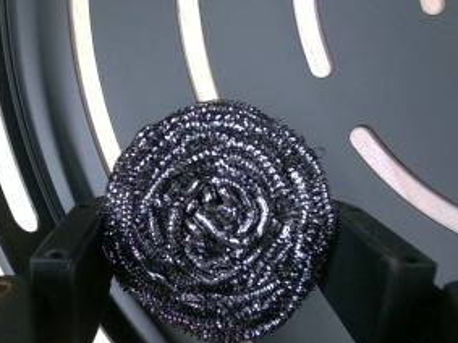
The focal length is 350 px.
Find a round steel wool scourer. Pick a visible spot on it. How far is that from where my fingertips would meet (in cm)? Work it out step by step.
Where the fingertips would meet: pixel (206, 221), depth ≈ 11.2 cm
Round steel wool scourer: pixel (220, 219), depth ≈ 7.1 cm
Ahead = object depth - fingertip depth = 7.1 - 11.2 = -4.1 cm
Right of the fingertips ≈ 0.0 cm
Down from the fingertips ≈ -0.3 cm
Distance = √(ahead² + right² + down²) = √((-4.1)² + 0.0² + (-0.3)²) = 4.1 cm
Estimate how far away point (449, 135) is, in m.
0.12
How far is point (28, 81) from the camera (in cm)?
13.1
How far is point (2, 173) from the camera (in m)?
0.14
